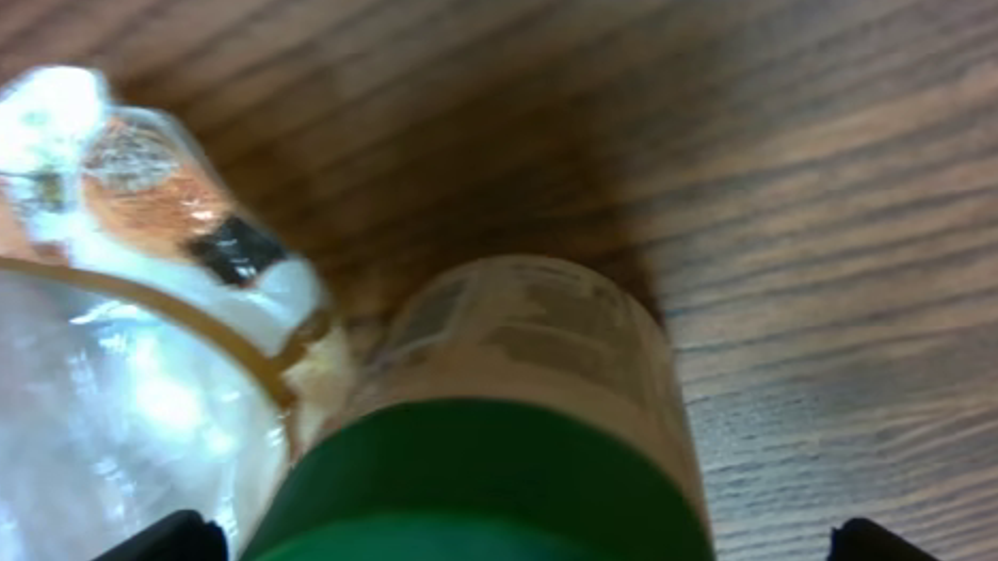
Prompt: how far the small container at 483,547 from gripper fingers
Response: around 29 millimeters

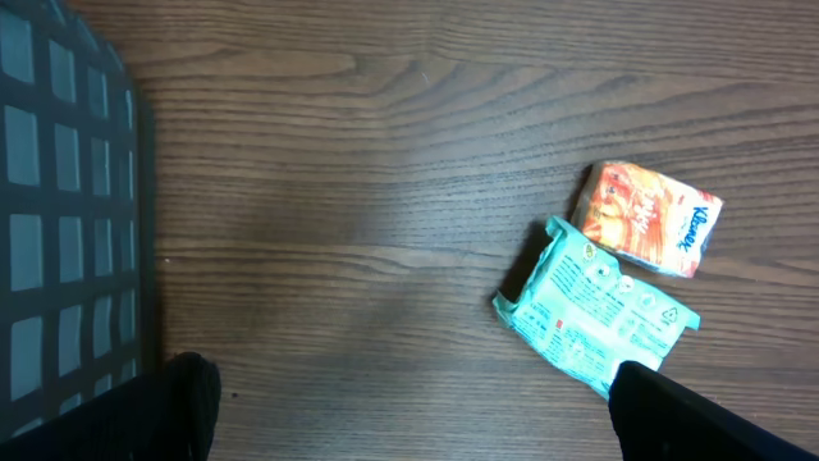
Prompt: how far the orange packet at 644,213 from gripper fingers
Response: around 214 millimeters

